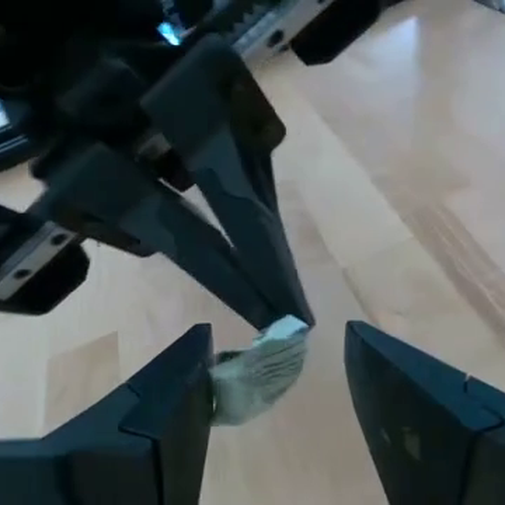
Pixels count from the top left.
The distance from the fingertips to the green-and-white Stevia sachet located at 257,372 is 0.01 metres.
